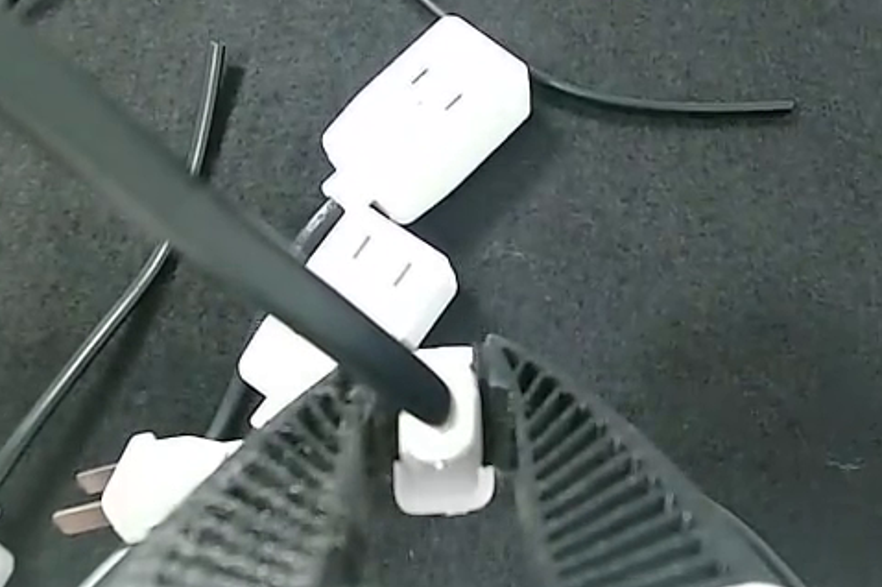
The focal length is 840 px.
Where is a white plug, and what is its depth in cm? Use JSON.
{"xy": [441, 462], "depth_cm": 11.5}
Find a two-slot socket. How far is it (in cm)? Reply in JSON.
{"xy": [384, 274], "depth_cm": 18.7}
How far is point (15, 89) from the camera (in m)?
0.07
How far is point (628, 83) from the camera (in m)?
0.22
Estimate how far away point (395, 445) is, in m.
0.12
